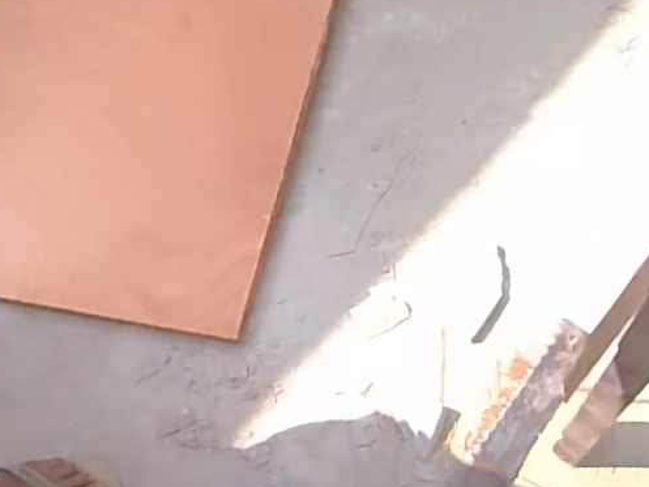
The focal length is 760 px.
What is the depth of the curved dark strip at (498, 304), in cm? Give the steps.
Endpoints: (503, 246), (476, 344)
Physical size ≈ 15.6 cm
Size in pixels = √((503 − 476)² + (344 − 246)²) = 102 px
Distance = focal length × physical size / size in pixels = 760 × 15.6 / 102 = 116.2 cm
